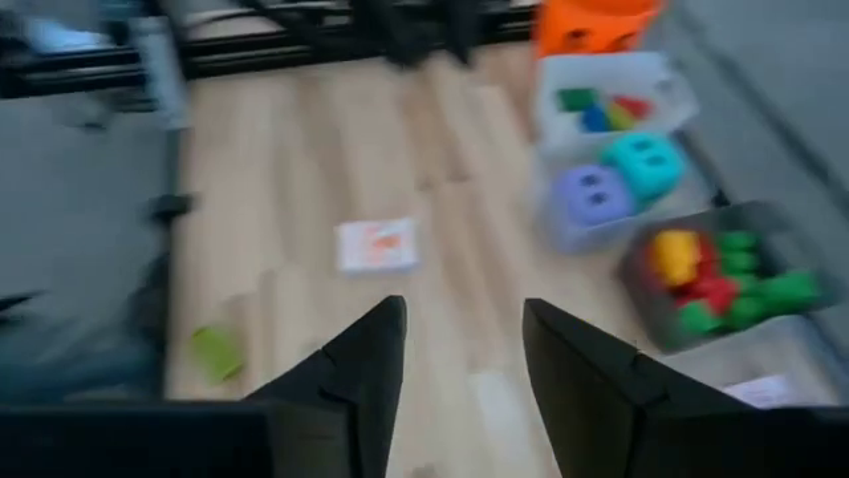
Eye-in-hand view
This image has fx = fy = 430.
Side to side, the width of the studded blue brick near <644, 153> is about 9 cm.
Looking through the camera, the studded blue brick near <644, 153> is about 55 cm away.
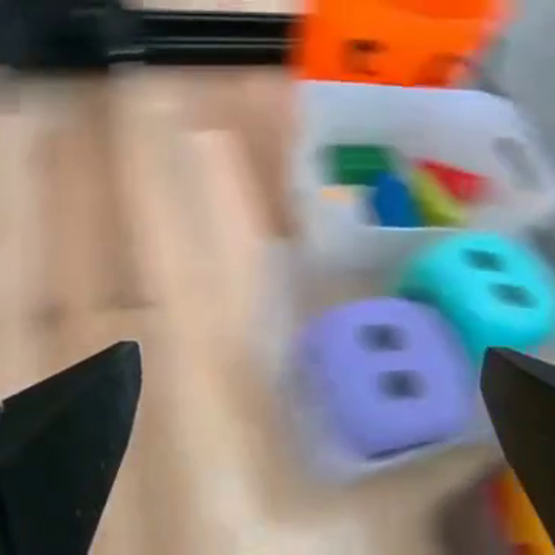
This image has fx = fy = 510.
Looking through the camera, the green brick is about 44 cm away.
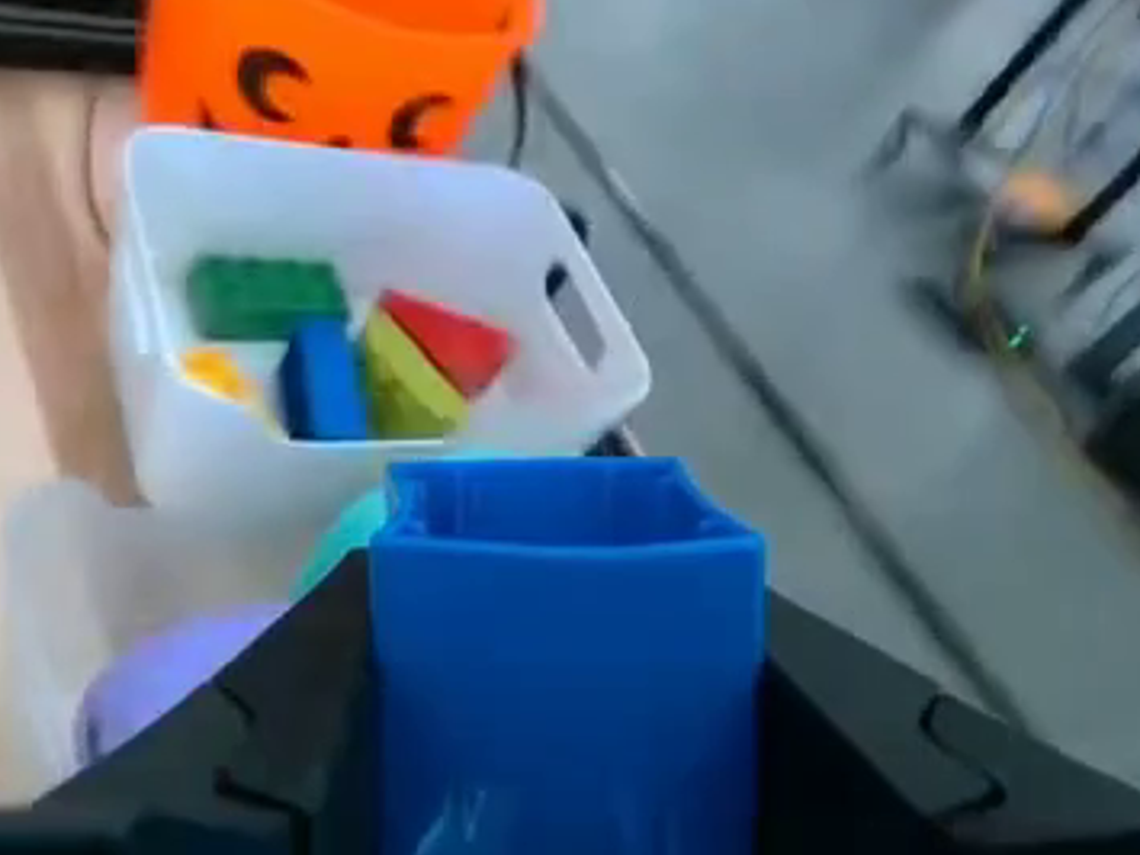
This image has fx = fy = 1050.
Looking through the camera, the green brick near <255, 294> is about 45 cm away.
